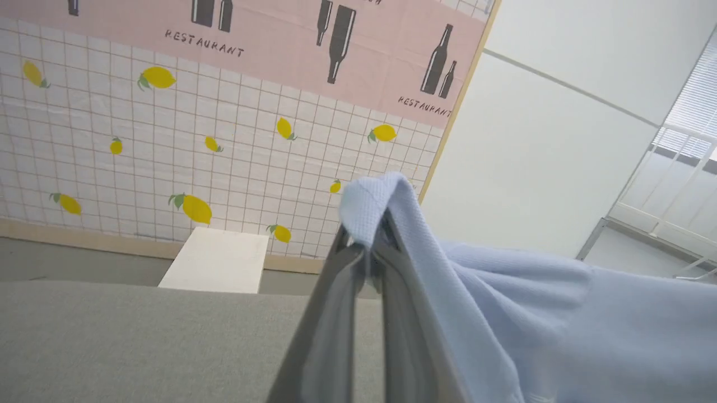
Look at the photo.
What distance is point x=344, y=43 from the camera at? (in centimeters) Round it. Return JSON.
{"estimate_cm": 70}
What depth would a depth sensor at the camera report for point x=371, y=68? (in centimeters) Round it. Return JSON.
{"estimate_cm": 73}
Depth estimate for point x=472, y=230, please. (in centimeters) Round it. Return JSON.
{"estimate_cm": 127}
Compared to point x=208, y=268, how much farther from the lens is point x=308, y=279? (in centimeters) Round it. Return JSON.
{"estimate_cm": 27}
